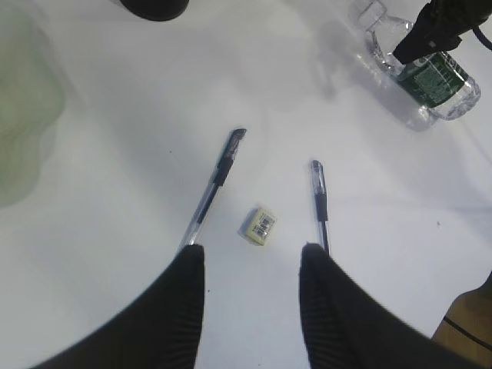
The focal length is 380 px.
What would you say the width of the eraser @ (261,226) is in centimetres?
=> 2.3 cm
